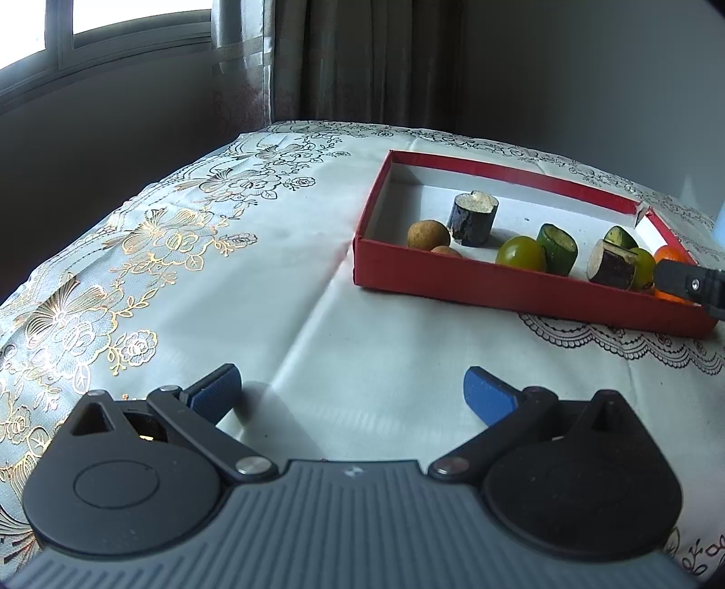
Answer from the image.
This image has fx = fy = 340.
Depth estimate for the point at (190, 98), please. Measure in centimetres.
62.2 cm
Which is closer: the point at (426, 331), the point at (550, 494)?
the point at (550, 494)
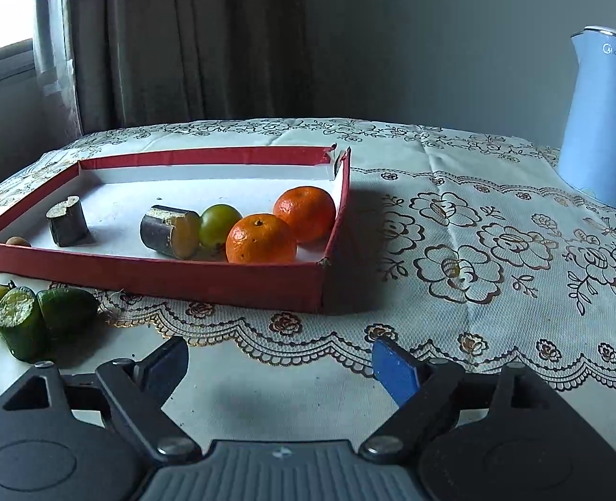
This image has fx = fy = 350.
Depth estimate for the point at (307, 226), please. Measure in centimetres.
23.9 cm
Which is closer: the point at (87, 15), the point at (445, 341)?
the point at (445, 341)
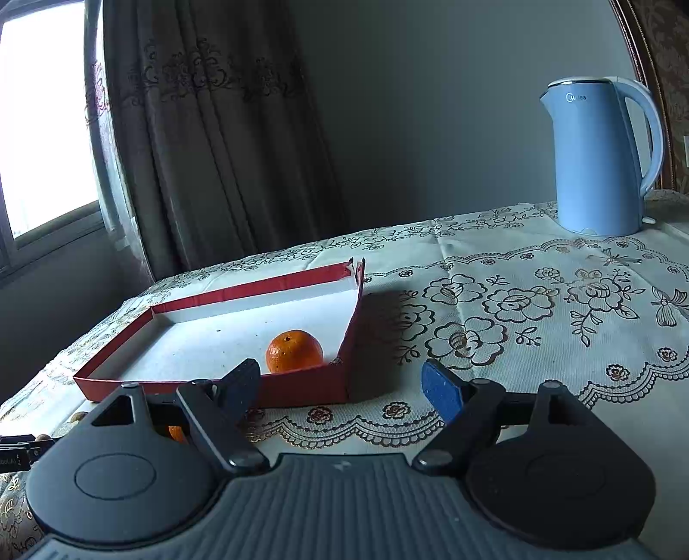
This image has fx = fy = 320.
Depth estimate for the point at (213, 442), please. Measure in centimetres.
6.2 cm
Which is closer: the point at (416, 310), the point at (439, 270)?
the point at (416, 310)
